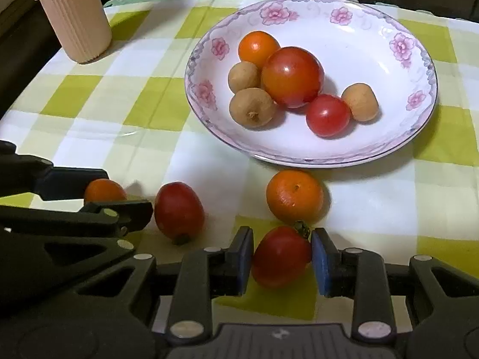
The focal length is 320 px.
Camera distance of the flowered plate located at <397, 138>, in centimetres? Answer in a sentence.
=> From the viewpoint of this photo, the flowered plate located at <397, 138> is 18.5 centimetres away.
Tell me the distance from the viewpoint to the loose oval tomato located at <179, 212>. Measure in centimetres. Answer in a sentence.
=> From where the picture was taken, the loose oval tomato located at <179, 212> is about 17.3 centimetres away.
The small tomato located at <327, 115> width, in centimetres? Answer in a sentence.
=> The breadth of the small tomato located at <327, 115> is about 2.8 centimetres.
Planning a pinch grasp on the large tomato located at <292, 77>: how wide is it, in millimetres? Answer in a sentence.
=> Measured across, the large tomato located at <292, 77> comes to 41 millimetres.
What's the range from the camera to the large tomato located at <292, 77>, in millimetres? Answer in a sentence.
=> The depth of the large tomato located at <292, 77> is 202 millimetres.
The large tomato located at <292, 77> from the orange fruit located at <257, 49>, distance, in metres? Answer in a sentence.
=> The actual distance between the large tomato located at <292, 77> and the orange fruit located at <257, 49> is close to 0.048 metres.
